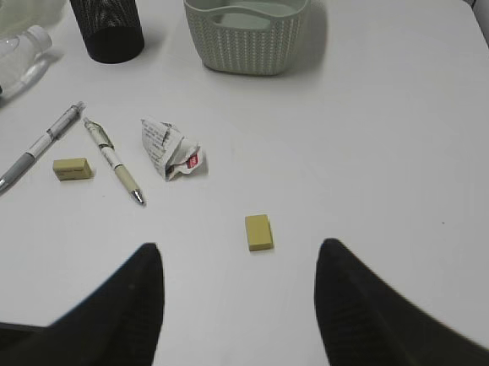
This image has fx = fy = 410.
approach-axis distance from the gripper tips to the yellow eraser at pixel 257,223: 0.23 meters
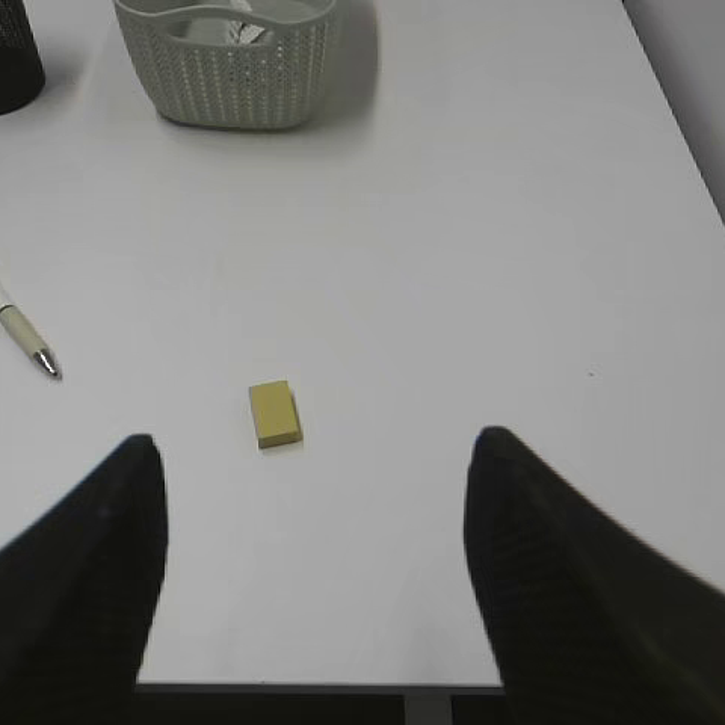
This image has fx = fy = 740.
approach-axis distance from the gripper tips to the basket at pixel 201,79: 0.41 meters
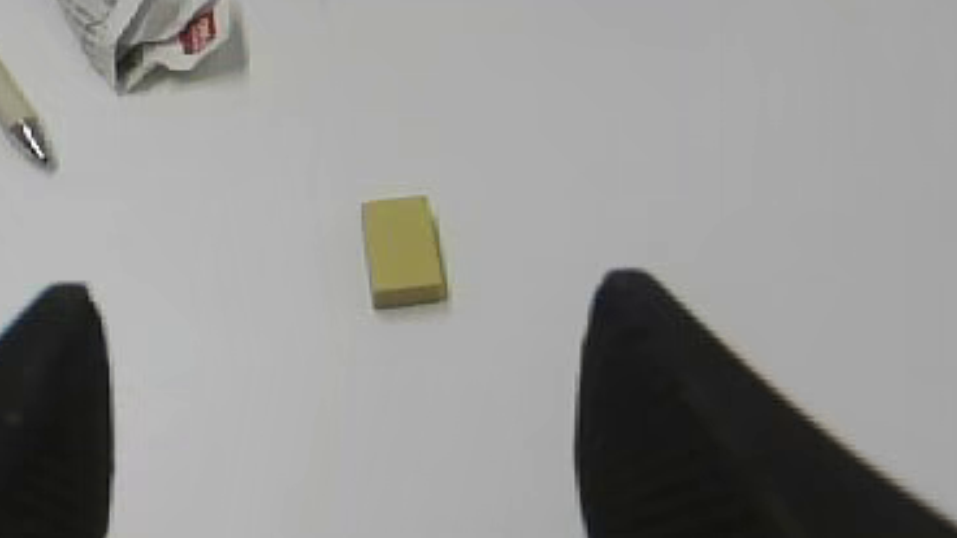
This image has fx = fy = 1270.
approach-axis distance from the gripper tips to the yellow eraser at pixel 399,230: 0.23 meters
